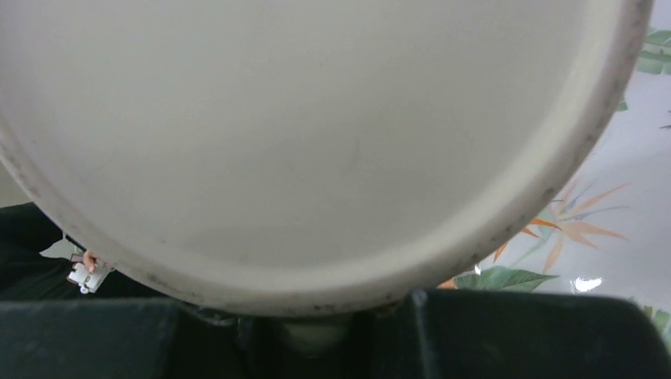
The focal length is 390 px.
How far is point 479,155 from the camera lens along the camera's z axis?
0.228 feet

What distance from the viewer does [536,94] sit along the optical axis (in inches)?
2.71

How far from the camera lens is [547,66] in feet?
0.23

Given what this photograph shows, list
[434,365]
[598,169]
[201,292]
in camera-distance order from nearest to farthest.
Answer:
[434,365] < [201,292] < [598,169]

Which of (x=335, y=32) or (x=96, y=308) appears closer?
(x=96, y=308)

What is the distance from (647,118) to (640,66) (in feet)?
0.13

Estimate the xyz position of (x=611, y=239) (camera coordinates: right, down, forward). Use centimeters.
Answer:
(17.3, 3.1, 25.1)

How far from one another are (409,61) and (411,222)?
2.9 centimetres

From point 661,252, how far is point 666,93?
101 mm

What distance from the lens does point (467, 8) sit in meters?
0.07

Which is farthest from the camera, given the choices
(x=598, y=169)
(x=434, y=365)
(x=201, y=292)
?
(x=598, y=169)

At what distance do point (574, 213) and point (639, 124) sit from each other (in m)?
0.07

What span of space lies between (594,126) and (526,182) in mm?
15

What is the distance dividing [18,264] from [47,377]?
4.124 feet

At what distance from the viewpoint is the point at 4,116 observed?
67 millimetres

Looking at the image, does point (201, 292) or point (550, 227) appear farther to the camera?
point (550, 227)

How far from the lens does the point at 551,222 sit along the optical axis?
28.7 centimetres

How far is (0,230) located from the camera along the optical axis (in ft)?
3.26

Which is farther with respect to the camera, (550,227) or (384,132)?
(550,227)

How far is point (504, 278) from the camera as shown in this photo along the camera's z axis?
30.6 centimetres

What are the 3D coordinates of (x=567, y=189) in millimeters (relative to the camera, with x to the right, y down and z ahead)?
(166, -1, 285)

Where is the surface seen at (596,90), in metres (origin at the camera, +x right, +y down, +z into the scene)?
(0.044, -0.017, 0.067)

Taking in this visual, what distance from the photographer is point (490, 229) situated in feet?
0.22
